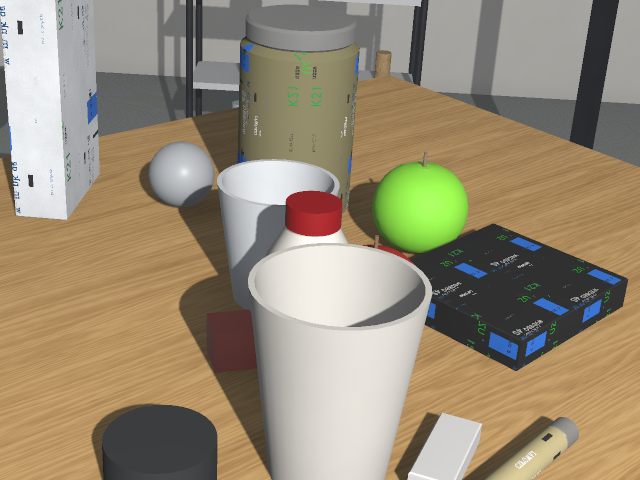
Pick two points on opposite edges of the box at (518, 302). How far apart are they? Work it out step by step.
True size ≈ 11.7 cm
Opposite edges: (413, 259), (584, 329)
Size in the image = √((584 − 413)² + (329 − 259)²) = 185 px
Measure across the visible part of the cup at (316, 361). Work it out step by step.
True size ≈ 7.1 cm
Opposite edges: (257, 361), (414, 361)
Size in the image = 414 − 257 = 157 px
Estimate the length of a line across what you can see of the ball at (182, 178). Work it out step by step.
True size ≈ 4.8 cm
Opposite edges: (182, 141), (182, 206)
Size in the image = 206 − 141 = 65 px
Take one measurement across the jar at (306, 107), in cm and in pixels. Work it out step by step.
True size ≈ 8.3 cm
Opposite edges: (239, 103), (354, 111)
Size in the image = √((354 − 239)² + (111 − 103)²) = 115 px
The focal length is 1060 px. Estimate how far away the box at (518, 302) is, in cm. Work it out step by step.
Distance from the camera = focal length × true size / size in the image = 1060 × 11.7 / 185 = 67.0 cm
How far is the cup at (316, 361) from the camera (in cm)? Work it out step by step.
Distance from the camera = focal length × true size / size in the image = 1060 × 7.1 / 157 = 47.9 cm
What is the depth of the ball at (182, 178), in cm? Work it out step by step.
Distance from the camera = focal length × true size / size in the image = 1060 × 4.8 / 65 = 78.3 cm
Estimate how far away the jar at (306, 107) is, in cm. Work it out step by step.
Distance from the camera = focal length × true size / size in the image = 1060 × 8.3 / 115 = 76.5 cm
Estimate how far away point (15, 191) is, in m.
0.760
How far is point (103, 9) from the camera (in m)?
3.029
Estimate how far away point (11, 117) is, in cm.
73.6
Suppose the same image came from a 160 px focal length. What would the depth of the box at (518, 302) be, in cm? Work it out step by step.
Distance from the camera = focal length × true size / size in the image = 160 × 11.7 / 185 = 10.1 cm
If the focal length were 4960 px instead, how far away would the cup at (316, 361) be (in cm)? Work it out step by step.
Distance from the camera = focal length × true size / size in the image = 4960 × 7.1 / 157 = 224.3 cm
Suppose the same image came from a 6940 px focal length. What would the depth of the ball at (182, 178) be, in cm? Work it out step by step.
Distance from the camera = focal length × true size / size in the image = 6940 × 4.8 / 65 = 512.5 cm
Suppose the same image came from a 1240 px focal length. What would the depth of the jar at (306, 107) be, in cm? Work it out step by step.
Distance from the camera = focal length × true size / size in the image = 1240 × 8.3 / 115 = 89.5 cm
